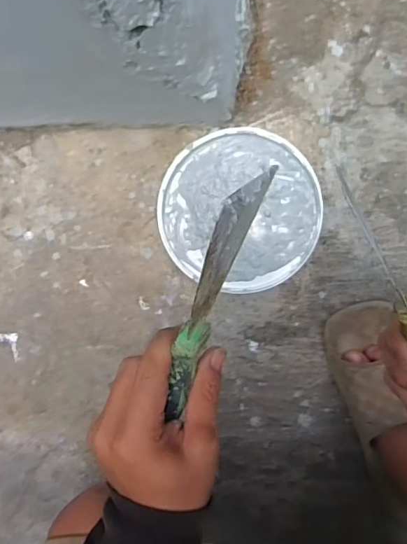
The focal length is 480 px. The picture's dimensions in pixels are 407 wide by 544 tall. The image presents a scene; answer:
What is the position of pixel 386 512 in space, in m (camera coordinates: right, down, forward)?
(0.224, 0.293, 0.582)

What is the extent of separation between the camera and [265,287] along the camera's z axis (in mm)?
546

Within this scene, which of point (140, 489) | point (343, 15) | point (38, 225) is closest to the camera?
point (140, 489)

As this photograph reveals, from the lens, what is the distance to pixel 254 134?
0.500 meters

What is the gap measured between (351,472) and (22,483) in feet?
1.357

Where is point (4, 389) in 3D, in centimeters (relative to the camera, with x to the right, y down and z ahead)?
(-24.2, 14.3, 58.6)

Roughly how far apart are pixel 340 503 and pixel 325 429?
0.324 feet

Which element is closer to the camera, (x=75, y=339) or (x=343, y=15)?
(x=343, y=15)

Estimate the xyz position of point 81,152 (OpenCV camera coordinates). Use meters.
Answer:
(-0.136, -0.134, 0.531)

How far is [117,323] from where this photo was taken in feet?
1.844

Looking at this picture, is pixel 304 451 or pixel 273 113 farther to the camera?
pixel 304 451

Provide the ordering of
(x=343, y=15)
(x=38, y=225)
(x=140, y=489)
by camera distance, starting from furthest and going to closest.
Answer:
1. (x=38, y=225)
2. (x=343, y=15)
3. (x=140, y=489)

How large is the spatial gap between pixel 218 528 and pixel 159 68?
21.26 inches

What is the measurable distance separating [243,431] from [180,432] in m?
0.316

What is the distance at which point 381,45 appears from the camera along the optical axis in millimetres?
483

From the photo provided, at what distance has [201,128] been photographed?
1.672 ft

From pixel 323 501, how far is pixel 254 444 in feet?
0.376

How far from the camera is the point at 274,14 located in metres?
0.489

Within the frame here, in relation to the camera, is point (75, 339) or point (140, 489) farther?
point (75, 339)

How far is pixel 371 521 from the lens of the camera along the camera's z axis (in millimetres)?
588

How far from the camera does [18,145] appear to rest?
0.543 m

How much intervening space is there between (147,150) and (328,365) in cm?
32.1

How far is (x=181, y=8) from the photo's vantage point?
29.9 centimetres
